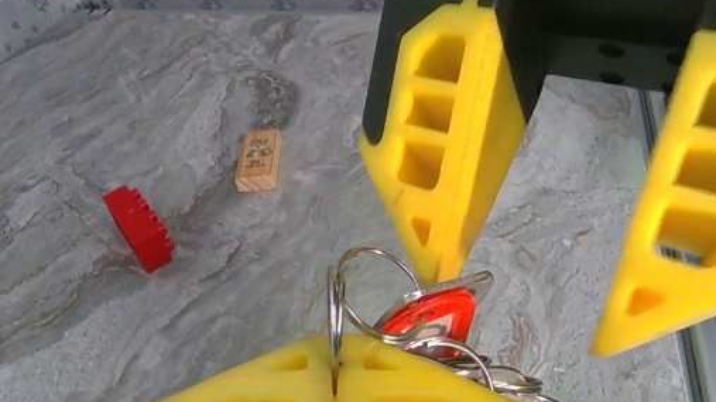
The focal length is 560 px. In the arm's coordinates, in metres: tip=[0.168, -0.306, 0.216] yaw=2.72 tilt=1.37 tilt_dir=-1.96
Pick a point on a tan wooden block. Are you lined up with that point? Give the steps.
Tan wooden block: pixel (260, 161)
Spot straight below the gripper: below the image
Offset right in the image ≈ -0.081 m
Offset up in the image ≈ 0.295 m
Image right, in the arm's axes = (cos(yaw), sin(yaw)) = (cos(2.72), sin(2.72)) = (-0.912, 0.409)
Image up, in the arm's axes = (-sin(yaw), cos(yaw)) = (-0.409, -0.912)
Move = offset right × image right + offset up × image up = -0.081 × (-0.912, 0.409) + 0.295 × (-0.409, -0.912) = (-0.047, -0.302) m
Goal = tip + move = (0.168, -0.306) + (-0.047, -0.302) = (0.121, -0.608) m
Length of the move = √((-0.047)² + (-0.302)²) = 0.306 m
Lined up (within 0.02 m)? 0.306 ≥ 0.02, so no
